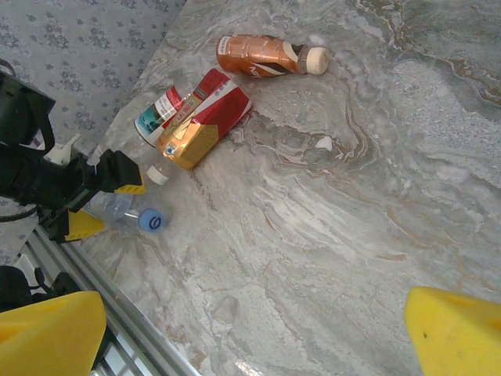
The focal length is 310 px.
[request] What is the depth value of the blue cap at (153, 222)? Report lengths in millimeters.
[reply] 437mm
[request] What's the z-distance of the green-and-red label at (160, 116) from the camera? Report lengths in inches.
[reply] 18.1in
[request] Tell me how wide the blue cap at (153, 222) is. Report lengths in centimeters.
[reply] 3.7cm
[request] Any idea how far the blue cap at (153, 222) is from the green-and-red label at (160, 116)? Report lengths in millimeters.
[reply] 158mm
